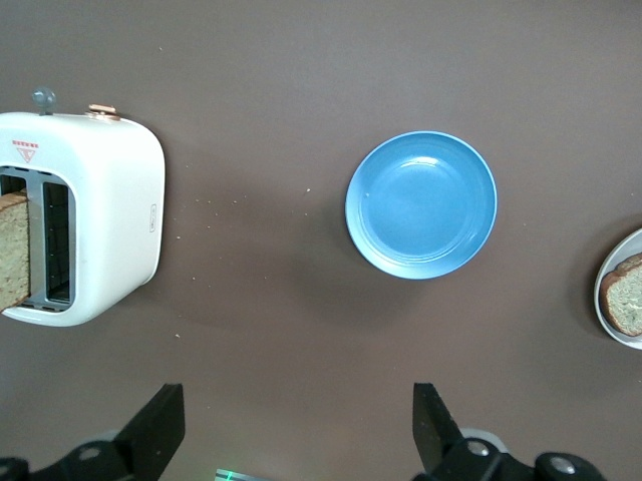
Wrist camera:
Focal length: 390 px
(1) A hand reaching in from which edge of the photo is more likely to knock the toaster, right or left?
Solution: left
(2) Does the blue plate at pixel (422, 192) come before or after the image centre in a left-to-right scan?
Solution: after
